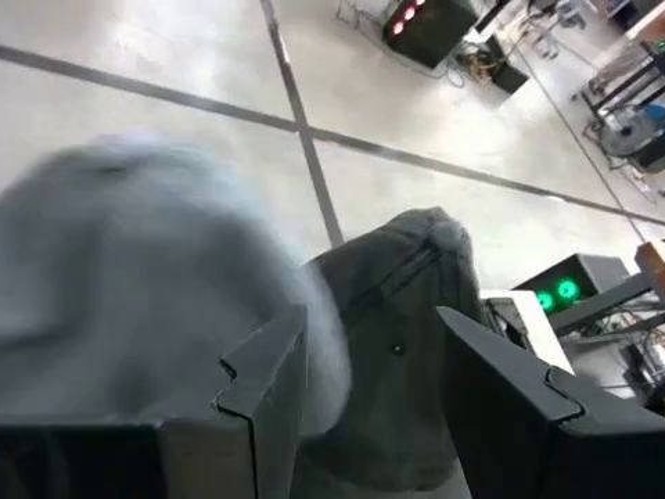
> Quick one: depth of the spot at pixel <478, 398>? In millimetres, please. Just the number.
77
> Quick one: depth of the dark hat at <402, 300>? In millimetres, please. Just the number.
248
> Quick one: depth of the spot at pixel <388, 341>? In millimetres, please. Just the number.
247
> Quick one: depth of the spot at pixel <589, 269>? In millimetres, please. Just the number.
2037
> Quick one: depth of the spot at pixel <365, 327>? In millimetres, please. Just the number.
248
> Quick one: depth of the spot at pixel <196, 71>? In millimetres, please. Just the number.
2059
